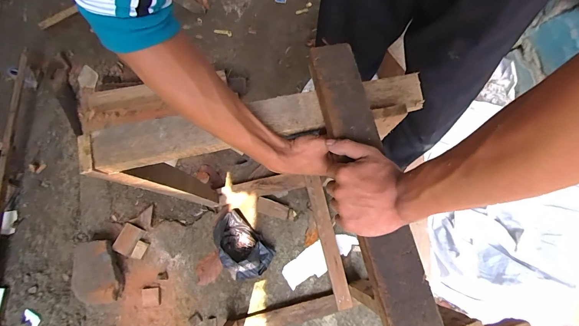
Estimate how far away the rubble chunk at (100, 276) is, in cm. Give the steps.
Endpoints: (97, 240), (97, 305)
Physical span ≈ 20.9 cm
Span in pixels = 305 - 240 = 65 px
Focal length ≈ 300 px
Distance from the camera = focal length × physical span / span in pixels = 300 × 20.9 / 65 = 96.5 cm
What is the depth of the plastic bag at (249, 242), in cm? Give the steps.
Endpoints: (217, 220), (263, 272)
Physical span ≈ 23.4 cm
Span in pixels = √((263 - 217)² + (272 - 220)²) = 69 px
Distance from the camera = focal length × physical span / span in pixels = 300 × 23.4 / 69 = 101.7 cm
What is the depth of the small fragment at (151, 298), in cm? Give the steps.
Endpoints: (151, 287), (151, 306)
Physical span ≈ 6.4 cm
Span in pixels = 306 - 287 = 19 px
Distance from the camera = focal length × physical span / span in pixels = 300 × 6.4 / 19 = 101.1 cm
